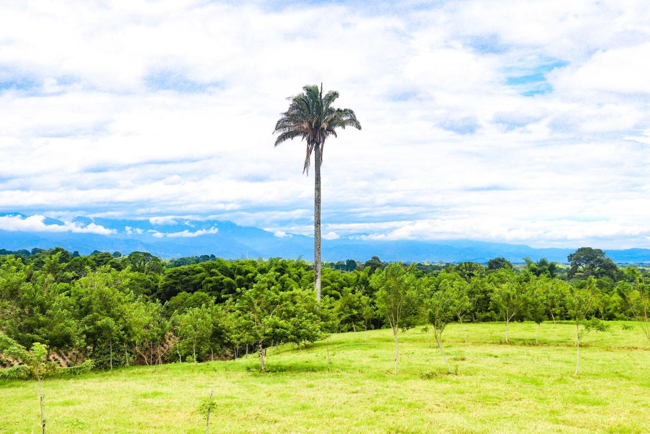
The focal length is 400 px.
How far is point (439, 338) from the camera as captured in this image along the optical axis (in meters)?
57.8

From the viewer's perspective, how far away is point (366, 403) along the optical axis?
21594 mm

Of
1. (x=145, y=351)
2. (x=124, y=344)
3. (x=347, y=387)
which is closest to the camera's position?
(x=347, y=387)

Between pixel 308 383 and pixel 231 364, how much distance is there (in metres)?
15.9

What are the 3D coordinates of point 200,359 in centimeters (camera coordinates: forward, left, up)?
(6234, 1957, -2230)

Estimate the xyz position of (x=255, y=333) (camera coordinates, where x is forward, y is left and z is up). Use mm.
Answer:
(35438, 6192, -10353)

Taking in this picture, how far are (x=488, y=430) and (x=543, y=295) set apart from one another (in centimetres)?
4685

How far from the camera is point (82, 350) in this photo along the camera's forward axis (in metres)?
44.4

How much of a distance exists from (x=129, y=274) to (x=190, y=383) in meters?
41.7

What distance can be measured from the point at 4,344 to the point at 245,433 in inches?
648

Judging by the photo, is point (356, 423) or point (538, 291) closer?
point (356, 423)

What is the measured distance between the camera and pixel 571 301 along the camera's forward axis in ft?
107

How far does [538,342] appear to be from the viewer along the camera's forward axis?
52.1 metres

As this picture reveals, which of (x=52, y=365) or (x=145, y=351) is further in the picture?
(x=145, y=351)

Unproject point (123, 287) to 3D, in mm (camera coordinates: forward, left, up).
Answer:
(63281, 32030, -11238)

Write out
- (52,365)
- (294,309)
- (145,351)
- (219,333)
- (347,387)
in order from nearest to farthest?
(52,365)
(347,387)
(294,309)
(219,333)
(145,351)

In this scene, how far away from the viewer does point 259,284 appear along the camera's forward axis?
122 feet

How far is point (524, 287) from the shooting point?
184ft

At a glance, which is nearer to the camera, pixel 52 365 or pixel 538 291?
pixel 52 365

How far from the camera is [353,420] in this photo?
1853cm

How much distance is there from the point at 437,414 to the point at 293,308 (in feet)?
65.8

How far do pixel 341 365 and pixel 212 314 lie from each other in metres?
22.8

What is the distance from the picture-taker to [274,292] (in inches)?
1518
